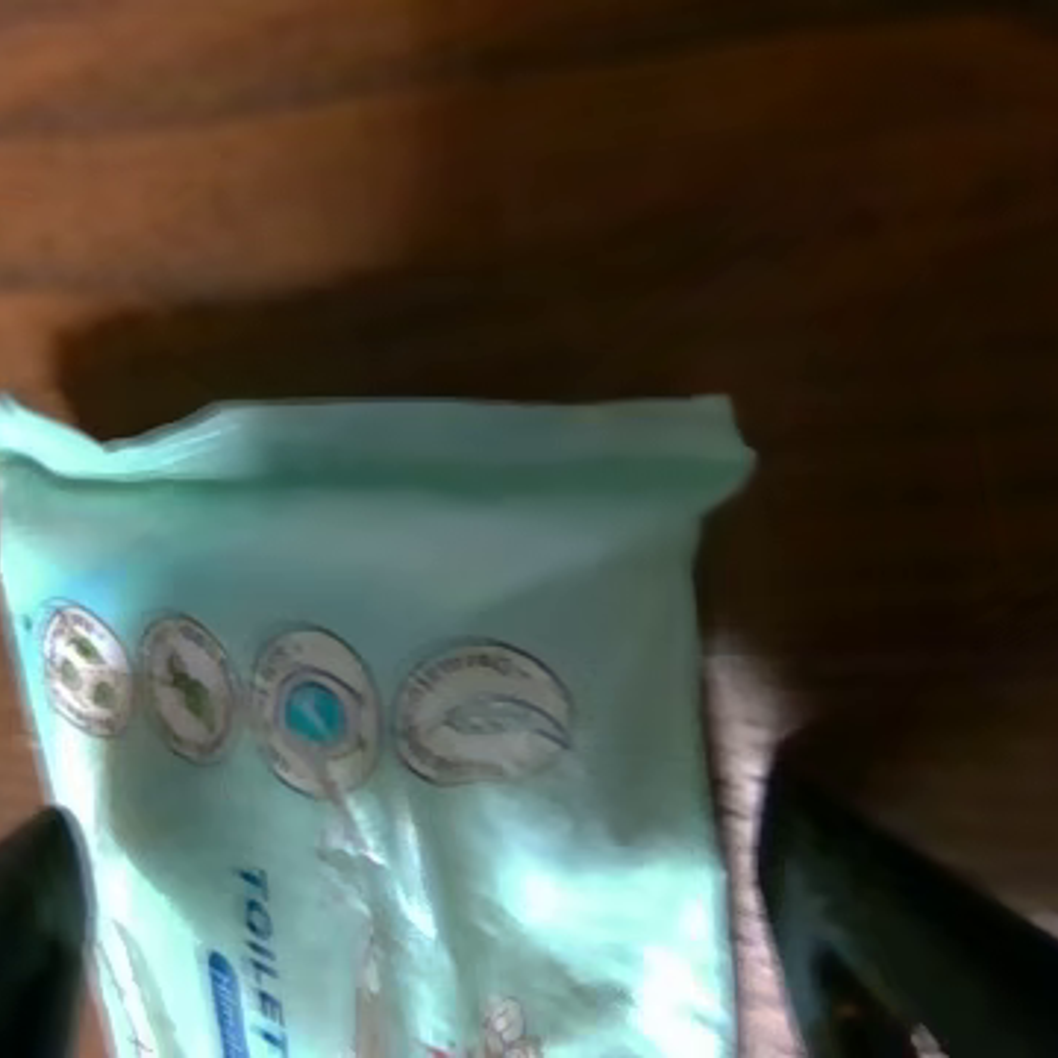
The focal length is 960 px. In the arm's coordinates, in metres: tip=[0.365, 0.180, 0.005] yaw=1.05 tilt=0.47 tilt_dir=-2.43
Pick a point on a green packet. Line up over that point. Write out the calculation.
Green packet: at (354, 601)
Spot straight below the gripper: (397, 875)
Offset right in the picture ~ -0.004 m
Offset up in the picture ~ 0.029 m
Picture right, in the arm's axes = (cos(yaw), sin(yaw)) = (cos(1.05), sin(1.05)) = (0.498, 0.867)
Picture up, in the arm's axes = (-sin(yaw), cos(yaw)) = (-0.867, 0.498)
Move = offset right * picture right + offset up * picture up = -0.004 * (0.498, 0.867) + 0.029 * (-0.867, 0.498) = (-0.027, 0.011) m
New position = tip + move = (0.365, 0.180) + (-0.027, 0.011) = (0.338, 0.191) m
Length of the move = sqrt((-0.027)**2 + 0.011**2) = 0.029 m
Lined up to begin with (within 0.02 m)? 0.029 >= 0.02, so no
